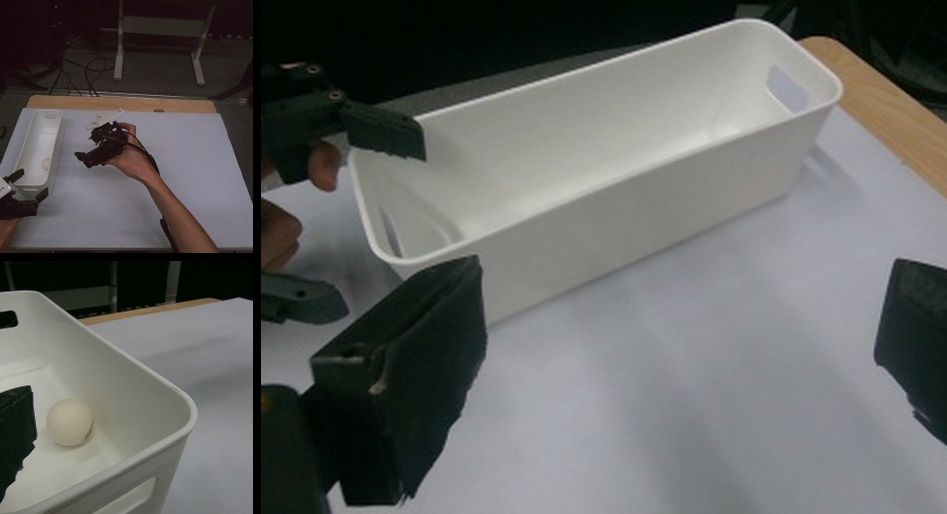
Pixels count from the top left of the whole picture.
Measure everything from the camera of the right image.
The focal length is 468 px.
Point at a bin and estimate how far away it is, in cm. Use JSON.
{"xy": [607, 182], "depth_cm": 23.4}
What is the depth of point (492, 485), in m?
0.24
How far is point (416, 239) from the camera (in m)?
0.28
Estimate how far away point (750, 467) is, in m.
0.25
